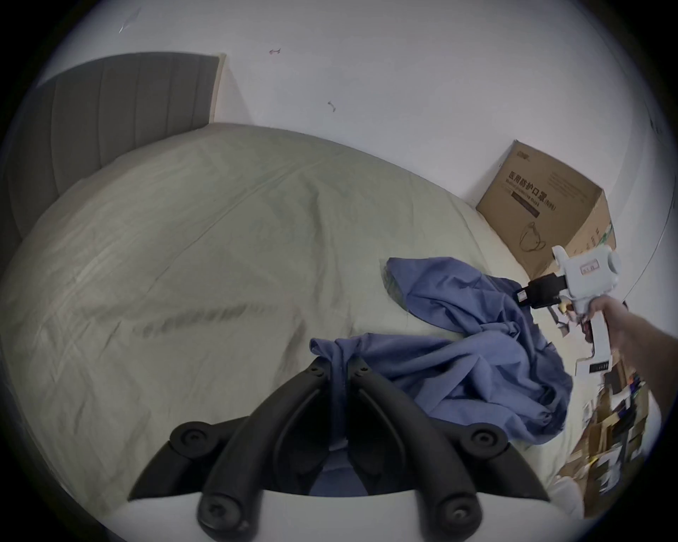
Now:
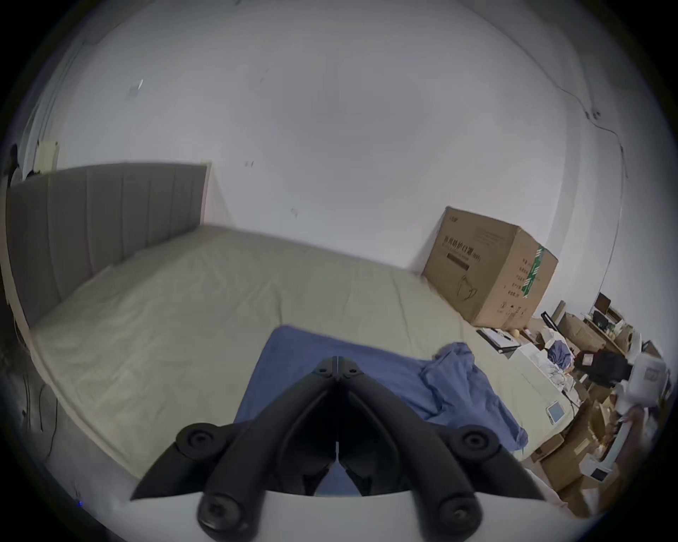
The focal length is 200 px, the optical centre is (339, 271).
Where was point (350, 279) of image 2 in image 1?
[407, 191]
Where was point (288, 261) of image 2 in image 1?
[323, 156]
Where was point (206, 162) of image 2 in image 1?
[219, 55]
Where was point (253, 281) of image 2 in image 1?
[271, 171]
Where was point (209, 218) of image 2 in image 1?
[221, 116]
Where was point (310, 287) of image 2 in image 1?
[358, 188]
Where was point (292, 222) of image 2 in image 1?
[328, 118]
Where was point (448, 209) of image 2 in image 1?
[517, 143]
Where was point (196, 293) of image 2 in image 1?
[176, 186]
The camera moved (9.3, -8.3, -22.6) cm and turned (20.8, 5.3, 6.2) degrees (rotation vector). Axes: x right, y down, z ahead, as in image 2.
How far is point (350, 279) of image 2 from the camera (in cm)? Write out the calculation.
Match in image 1: (407, 191)
Lens distortion: too large to triangulate
Depth ≈ 88.9 cm
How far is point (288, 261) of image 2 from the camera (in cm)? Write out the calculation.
Match in image 1: (323, 156)
Lens distortion: too large to triangulate
Depth ≈ 87.3 cm
